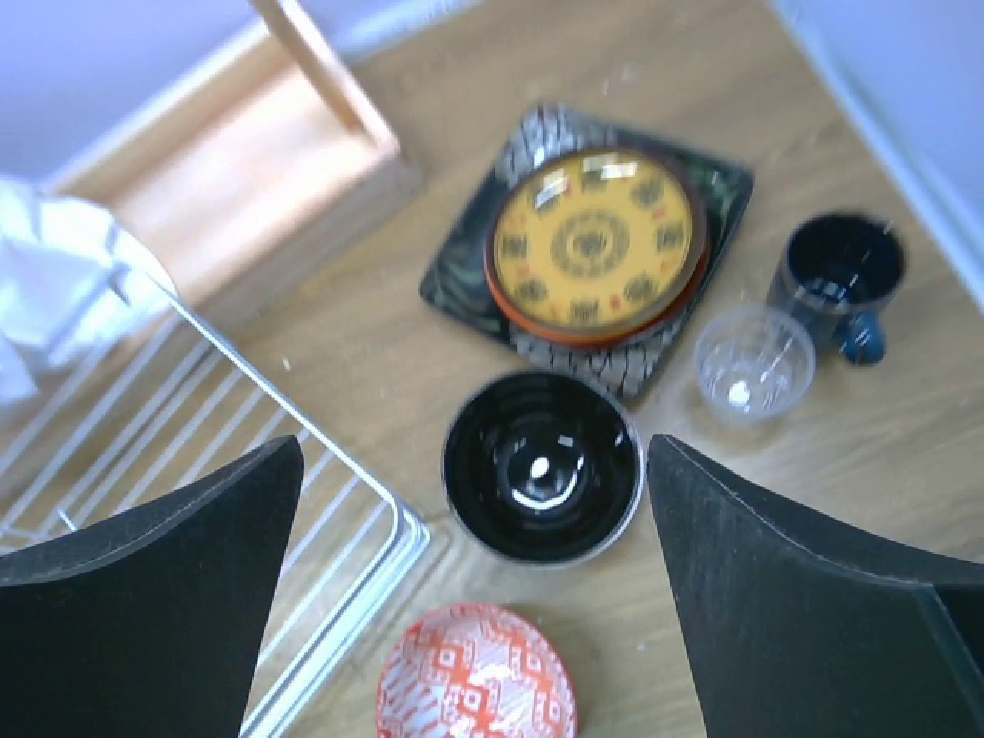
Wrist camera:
Sideways, where's the yellow plate near (x=595, y=245) compared to the fingertips in centimetres? Just the number. Use signs: + is right.
Answer:
+7.8
how far forward along the gripper's pointing direction is the yellow plate near (x=595, y=245) relative to the finger tips
I need it in centimetres. Just the number.
Answer:
26.2
Does the bowl near (x=541, y=449) sit on the left-hand side of the gripper in this picture?
Answer:
no
What distance along the pointing axis separates the jaws from the bowl near (x=541, y=449) in centimetres? Just the number.
Answer:
13.5
